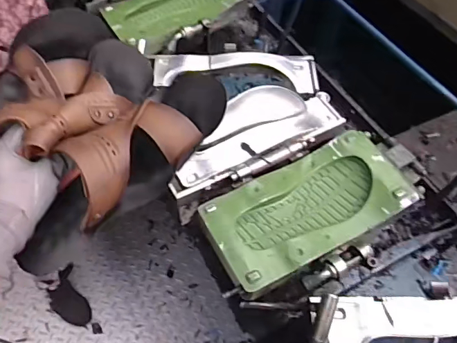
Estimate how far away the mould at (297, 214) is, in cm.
74.4
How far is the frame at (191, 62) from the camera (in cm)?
93.8
